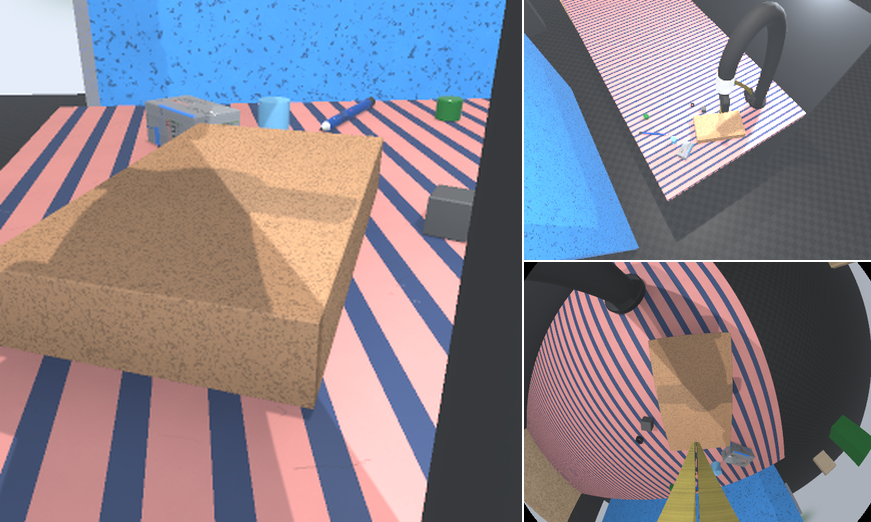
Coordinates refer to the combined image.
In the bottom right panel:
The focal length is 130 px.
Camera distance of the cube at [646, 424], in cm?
The cube at [646, 424] sits about 25.2cm away.
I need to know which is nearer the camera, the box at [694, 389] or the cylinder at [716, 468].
The box is the nearer one.
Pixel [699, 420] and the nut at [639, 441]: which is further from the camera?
The nut at [639, 441] is the more distant one.
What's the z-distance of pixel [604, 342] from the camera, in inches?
Around 8.4in.
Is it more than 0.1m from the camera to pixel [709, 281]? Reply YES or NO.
YES
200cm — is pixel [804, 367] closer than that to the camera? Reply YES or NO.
YES
